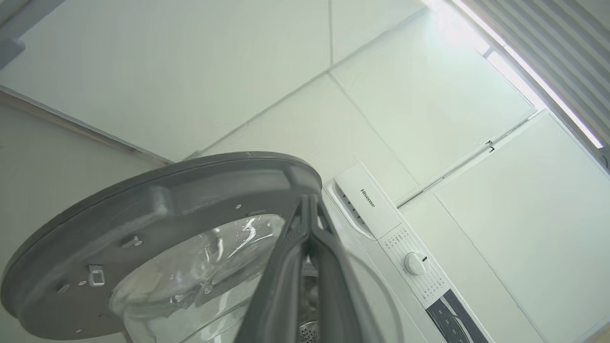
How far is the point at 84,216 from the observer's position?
17.5 centimetres

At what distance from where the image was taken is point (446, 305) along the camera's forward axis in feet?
1.536

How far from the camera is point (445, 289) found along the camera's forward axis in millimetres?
474

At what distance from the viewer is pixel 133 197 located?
183mm

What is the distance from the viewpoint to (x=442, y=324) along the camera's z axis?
1.512ft

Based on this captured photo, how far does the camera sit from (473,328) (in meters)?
0.456

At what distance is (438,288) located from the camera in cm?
47.5
